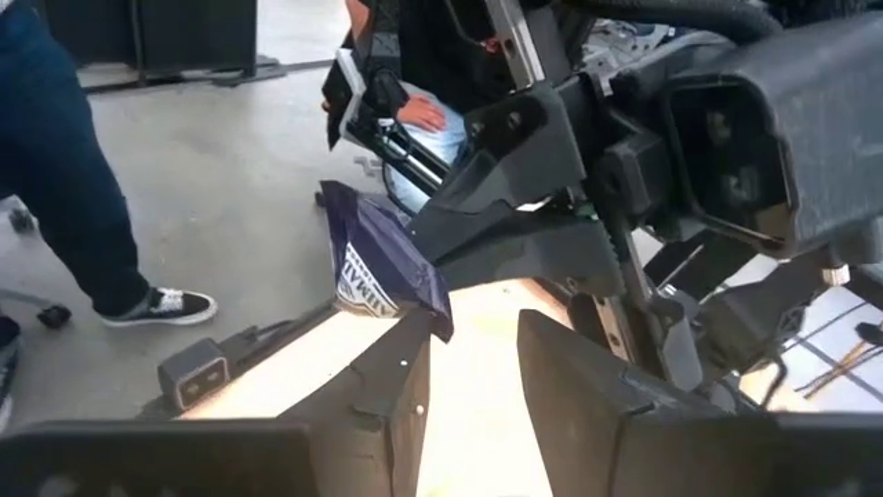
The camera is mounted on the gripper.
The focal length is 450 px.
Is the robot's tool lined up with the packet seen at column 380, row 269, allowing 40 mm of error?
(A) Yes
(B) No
(A) Yes
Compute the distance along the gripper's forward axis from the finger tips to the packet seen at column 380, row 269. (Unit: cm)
1.6 cm
